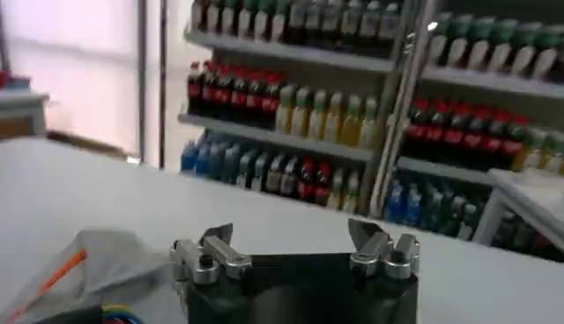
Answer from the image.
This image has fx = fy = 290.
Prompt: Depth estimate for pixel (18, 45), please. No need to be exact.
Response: 2281 mm

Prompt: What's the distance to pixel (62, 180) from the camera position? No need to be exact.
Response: 383 mm

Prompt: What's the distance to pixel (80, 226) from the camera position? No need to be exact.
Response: 310 mm

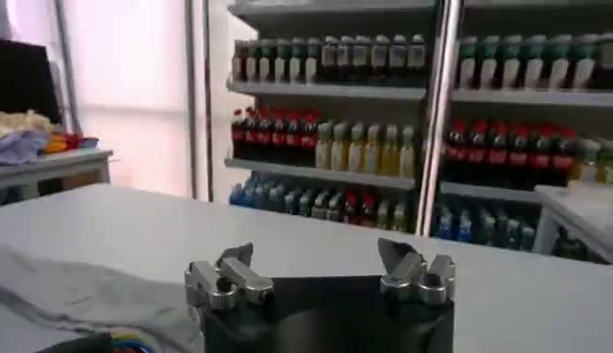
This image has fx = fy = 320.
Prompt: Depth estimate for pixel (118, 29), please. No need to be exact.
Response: 2341 mm

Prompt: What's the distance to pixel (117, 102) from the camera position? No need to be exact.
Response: 2501 mm

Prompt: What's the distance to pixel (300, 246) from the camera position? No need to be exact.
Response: 537 mm

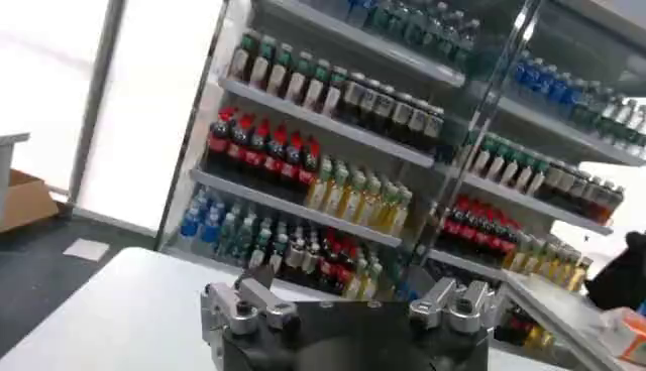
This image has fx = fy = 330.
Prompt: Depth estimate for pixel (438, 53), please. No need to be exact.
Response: 1326 mm

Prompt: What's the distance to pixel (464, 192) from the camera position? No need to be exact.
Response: 1693 mm

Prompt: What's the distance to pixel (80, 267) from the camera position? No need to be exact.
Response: 1525 mm

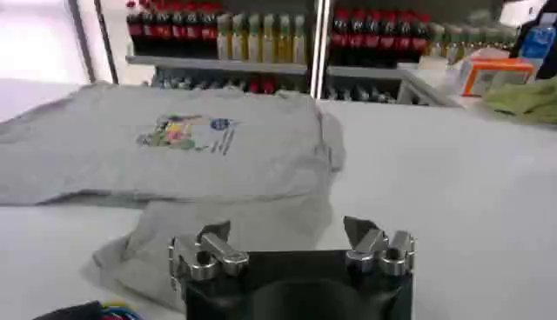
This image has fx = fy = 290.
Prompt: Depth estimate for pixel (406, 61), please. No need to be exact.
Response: 1339 mm

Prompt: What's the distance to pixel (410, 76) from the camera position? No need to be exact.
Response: 1045 mm

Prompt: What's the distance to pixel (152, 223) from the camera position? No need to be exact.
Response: 293 mm

